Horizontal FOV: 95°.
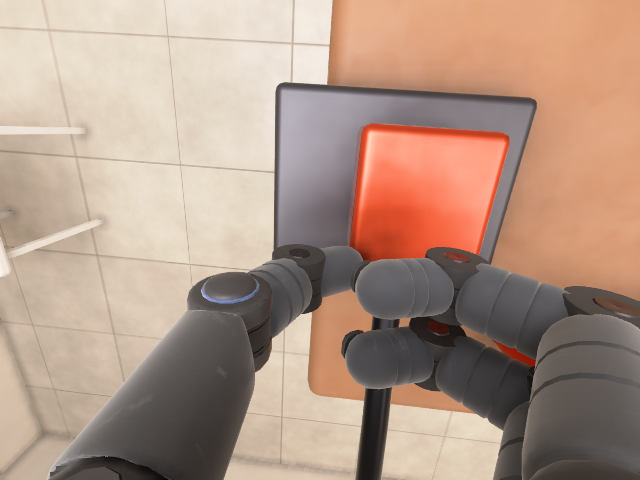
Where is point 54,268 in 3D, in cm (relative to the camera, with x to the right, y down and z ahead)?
(-109.1, 11.7, 120.8)

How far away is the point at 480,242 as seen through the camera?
15.3 centimetres

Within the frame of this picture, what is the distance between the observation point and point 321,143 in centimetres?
18.9

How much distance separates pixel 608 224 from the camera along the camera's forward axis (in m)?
0.220

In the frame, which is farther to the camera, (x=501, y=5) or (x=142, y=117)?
(x=142, y=117)

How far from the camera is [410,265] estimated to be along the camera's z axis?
9.7cm

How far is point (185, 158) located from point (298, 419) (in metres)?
1.248

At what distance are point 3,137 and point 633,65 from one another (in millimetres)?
1584

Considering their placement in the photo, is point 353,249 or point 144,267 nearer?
point 353,249

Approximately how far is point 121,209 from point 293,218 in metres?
1.147

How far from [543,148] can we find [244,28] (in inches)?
37.18

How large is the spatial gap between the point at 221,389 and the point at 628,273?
0.313m

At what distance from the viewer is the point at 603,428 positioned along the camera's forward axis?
1.72 inches

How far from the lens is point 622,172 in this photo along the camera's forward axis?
207 millimetres

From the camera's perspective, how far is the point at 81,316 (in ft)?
4.210

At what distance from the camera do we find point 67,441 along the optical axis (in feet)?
5.065

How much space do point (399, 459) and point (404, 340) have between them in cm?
171.7

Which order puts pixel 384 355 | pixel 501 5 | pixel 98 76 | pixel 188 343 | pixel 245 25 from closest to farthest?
pixel 188 343 < pixel 384 355 < pixel 501 5 < pixel 245 25 < pixel 98 76

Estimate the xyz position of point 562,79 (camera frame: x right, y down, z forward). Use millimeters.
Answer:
(157, -104, 191)

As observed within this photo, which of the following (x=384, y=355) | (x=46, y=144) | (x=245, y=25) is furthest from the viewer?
(x=46, y=144)

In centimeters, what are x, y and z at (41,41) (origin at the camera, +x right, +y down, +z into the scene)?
(-87.2, -62.1, 92.0)

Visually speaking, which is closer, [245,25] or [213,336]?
[213,336]

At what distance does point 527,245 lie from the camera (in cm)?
23.0
